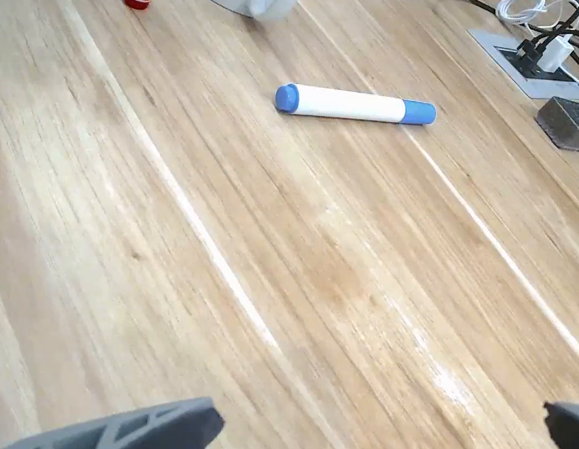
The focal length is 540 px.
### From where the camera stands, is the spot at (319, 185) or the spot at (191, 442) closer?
the spot at (191, 442)

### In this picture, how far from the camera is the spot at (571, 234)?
approx. 40.7 centimetres

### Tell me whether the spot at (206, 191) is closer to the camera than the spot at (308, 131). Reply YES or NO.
YES

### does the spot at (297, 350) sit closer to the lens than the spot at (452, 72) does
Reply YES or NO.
YES

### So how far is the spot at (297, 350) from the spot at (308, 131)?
approx. 15.6 centimetres

